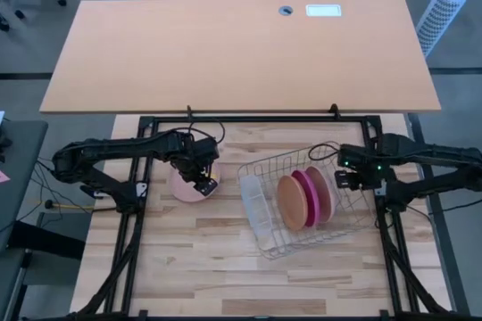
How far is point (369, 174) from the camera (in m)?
0.789
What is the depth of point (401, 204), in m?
0.914
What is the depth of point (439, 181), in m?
0.793
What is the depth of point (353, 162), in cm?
75.9
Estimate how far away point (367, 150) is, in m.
0.742
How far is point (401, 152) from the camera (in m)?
0.674
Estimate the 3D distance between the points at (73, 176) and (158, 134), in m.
0.218
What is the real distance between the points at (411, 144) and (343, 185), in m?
0.219
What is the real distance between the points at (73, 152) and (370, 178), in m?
0.779
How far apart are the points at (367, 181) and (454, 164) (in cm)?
21.7
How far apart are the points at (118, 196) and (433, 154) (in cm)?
88.1
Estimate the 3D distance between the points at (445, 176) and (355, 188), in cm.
23.9
